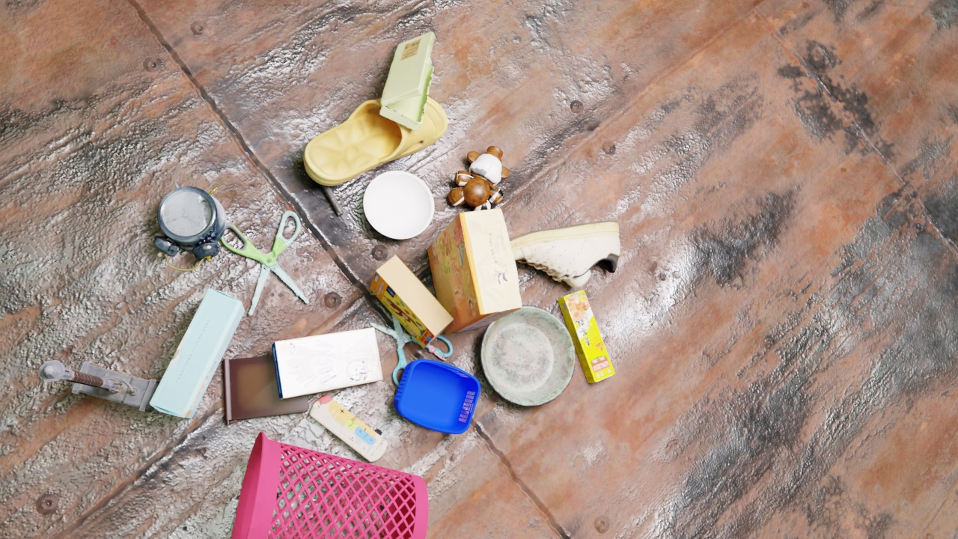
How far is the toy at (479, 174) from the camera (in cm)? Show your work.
Opposite edges: (488, 147), (488, 209)
Real span parallel to the image plane ≈ 10.2 cm
Apparent span = 209 - 147 = 62 px
Focal length ≈ 690 px
Depth = focal length · real span / apparent span = 690 · 10.2 / 62 = 113.5 cm
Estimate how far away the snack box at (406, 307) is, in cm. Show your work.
Opposite edges: (378, 267), (439, 334)
Real span parallel to the image plane ≈ 13.4 cm
Apparent span = √((439 - 378)² + (334 - 267)²) = 91 px
Depth = focal length · real span / apparent span = 690 · 13.4 / 91 = 101.6 cm
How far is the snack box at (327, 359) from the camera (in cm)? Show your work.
Opposite edges: (275, 371), (379, 354)
Real span parallel to the image plane ≈ 15.3 cm
Apparent span = √((379 - 275)² + (371 - 354)²) = 105 px
Depth = focal length · real span / apparent span = 690 · 15.3 / 105 = 100.5 cm
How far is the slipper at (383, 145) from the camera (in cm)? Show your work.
Opposite edges: (303, 166), (441, 106)
Real span parallel to the image plane ≈ 23.5 cm
Apparent span = √((441 - 303)² + (166 - 106)²) = 150 px
Depth = focal length · real span / apparent span = 690 · 23.5 / 150 = 108.1 cm
